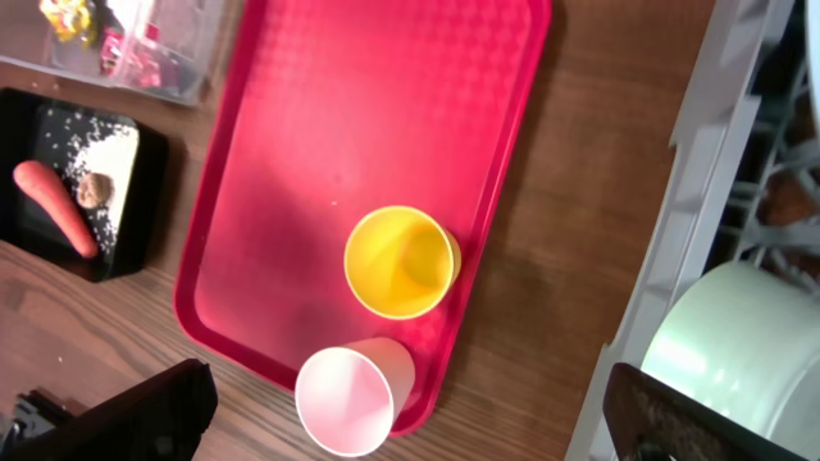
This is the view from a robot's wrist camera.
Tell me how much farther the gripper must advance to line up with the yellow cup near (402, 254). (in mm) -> Around 238 mm forward.
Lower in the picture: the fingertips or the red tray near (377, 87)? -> The fingertips are lower in the picture.
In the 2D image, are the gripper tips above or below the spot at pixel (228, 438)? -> The gripper tips appear above the spot at pixel (228, 438) in the 2D image.
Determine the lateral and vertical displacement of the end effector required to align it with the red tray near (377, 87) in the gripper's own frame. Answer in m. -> The alignment correction needed for the red tray near (377, 87) in the tool frame is 0.029 m to the left and 0.031 m up.
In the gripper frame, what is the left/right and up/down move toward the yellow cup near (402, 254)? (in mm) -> It's 4 mm to the left and 93 mm down in the gripper's frame.
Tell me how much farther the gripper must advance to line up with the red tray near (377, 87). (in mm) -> 329 mm more.
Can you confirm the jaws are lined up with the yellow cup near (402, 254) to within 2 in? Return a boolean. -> false
